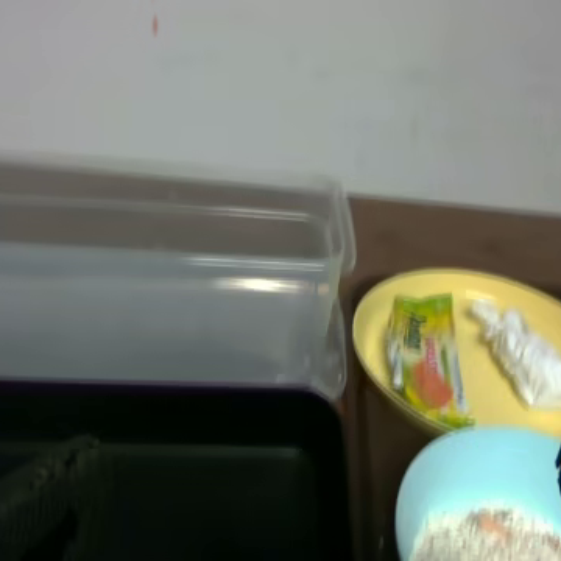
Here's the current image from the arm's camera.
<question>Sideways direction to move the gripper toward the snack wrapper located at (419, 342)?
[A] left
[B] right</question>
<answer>[B]</answer>
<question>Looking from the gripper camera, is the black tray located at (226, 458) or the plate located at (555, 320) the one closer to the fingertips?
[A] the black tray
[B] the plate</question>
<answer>[A]</answer>
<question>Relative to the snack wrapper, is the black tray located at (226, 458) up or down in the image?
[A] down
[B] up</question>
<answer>[A]</answer>
